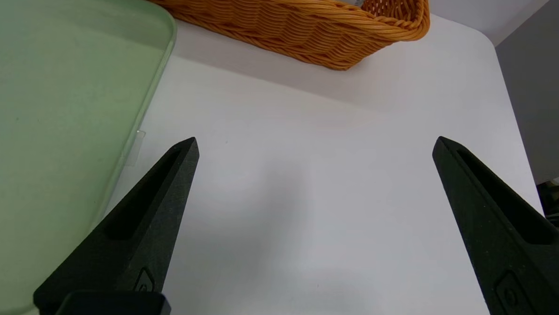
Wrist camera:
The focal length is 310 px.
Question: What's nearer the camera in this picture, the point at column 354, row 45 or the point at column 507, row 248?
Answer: The point at column 507, row 248

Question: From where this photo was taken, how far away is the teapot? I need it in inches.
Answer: I can't find the teapot in this picture.

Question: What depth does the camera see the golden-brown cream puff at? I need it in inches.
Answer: I can't answer that: there isn't a golden-brown cream puff in the photo.

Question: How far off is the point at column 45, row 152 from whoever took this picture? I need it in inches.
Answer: Approx. 8.5 inches

